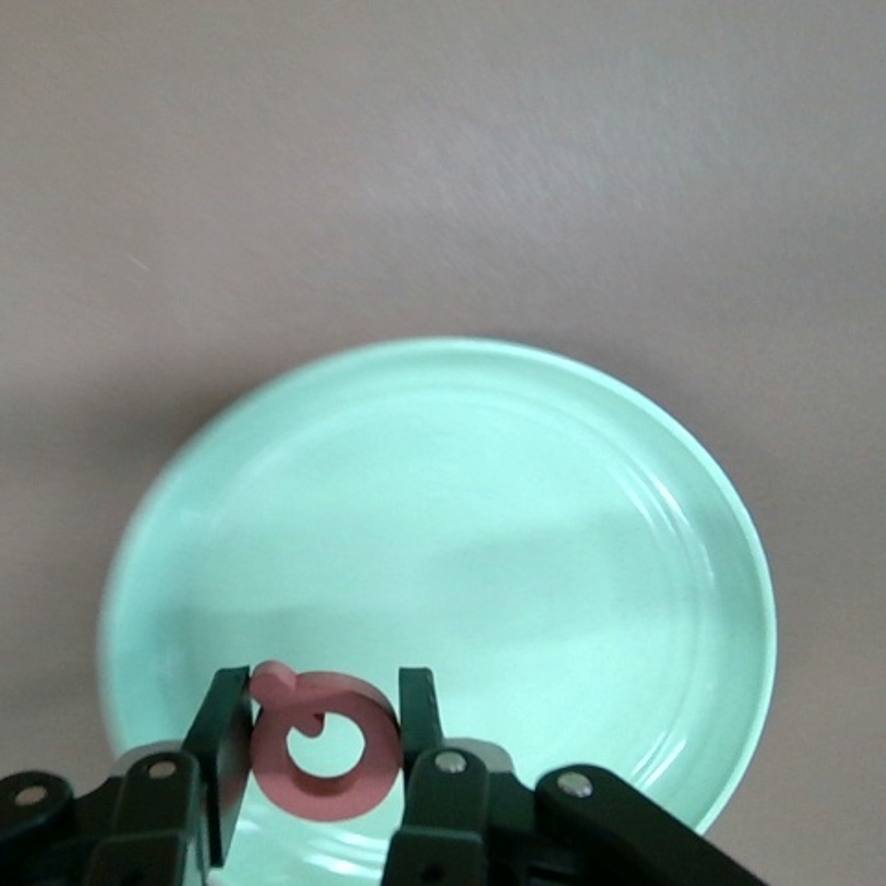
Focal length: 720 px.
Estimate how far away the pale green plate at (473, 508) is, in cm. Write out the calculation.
Physical size ≈ 18.4 cm
Edges: (133, 522), (772, 609)
Apparent size = √((772 - 133)² + (609 - 522)²) = 645 px
Distance = focal length × physical size / apparent size = 720 × 18.4 / 645 = 20.5 cm
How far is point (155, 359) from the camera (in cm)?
21.4
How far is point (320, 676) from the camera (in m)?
0.159
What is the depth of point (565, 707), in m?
0.232
